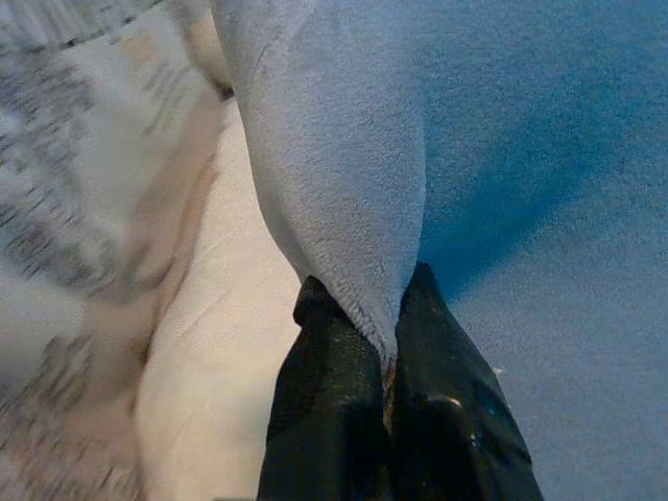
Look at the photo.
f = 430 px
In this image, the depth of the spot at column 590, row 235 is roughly 10.0 centimeters.
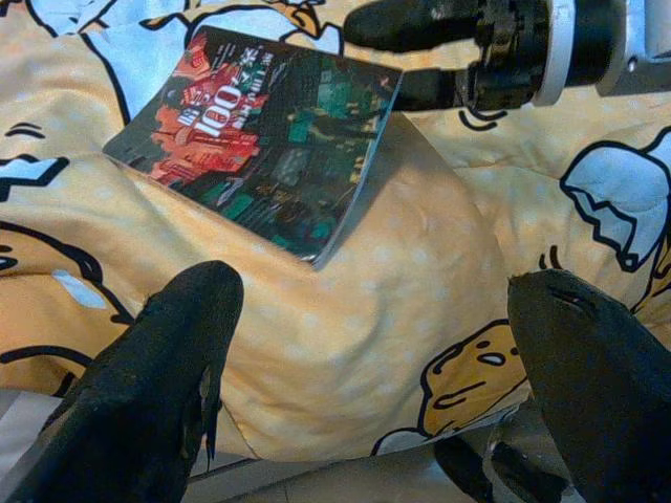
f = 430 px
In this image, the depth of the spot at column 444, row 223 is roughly 31.4 centimeters.
